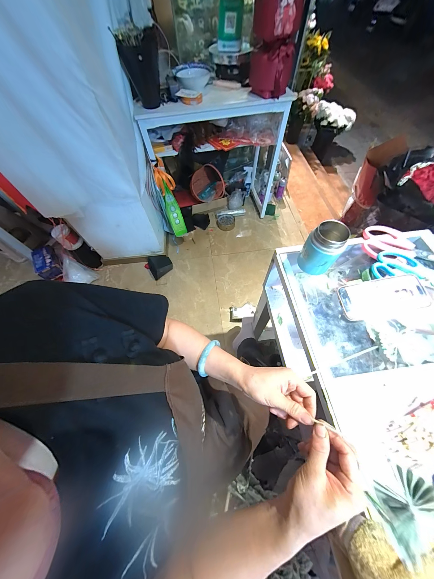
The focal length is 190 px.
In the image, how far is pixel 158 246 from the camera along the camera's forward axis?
131.5 cm

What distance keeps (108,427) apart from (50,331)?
10.7cm

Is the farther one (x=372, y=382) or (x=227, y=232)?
(x=227, y=232)

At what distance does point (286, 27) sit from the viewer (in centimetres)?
75.6

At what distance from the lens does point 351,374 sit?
340mm

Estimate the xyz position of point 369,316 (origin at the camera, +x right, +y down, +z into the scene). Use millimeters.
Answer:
(301, 52, 374)

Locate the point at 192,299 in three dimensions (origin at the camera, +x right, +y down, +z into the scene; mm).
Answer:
(-164, 67, 1257)

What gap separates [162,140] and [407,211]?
1.243 metres

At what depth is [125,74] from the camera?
0.867 m

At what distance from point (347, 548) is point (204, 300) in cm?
106.6

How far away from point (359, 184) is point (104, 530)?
178.2cm

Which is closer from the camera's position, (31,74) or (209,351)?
(209,351)

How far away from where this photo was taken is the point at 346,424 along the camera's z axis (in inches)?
11.98

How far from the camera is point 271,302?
1.928 feet

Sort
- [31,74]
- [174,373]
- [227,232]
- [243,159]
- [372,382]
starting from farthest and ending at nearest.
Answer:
[243,159] → [227,232] → [31,74] → [372,382] → [174,373]

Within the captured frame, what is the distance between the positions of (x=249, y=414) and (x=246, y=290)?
878mm

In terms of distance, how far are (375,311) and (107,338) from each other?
0.464m

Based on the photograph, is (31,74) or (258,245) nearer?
(31,74)

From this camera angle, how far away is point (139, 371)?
0.709 ft

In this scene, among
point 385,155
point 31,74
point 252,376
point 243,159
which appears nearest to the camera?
point 252,376

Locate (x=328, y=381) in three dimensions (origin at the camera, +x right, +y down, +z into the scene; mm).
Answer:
(197, 163, 334)

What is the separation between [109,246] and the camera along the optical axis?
1.265 metres

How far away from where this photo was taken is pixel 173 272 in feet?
4.521
